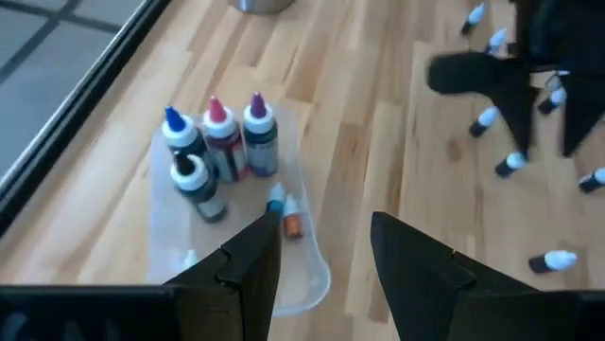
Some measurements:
Scanning this photo from top to bottom, which do you reach first, the white cap at pixel (560, 260) or the small food coloring bottle at pixel (223, 136)? -> The small food coloring bottle.
An arrow in the image starts at the small food coloring bottle at pixel (223, 136) and ends at the white cap at pixel (560, 260). Ignoring vertical movement, which way does it point, right or left? -> Right.
If the picture were mirrored horizontally, on which side of the white cap at pixel (560, 260) would the small food coloring bottle at pixel (223, 136) show up, right or left? -> Right.
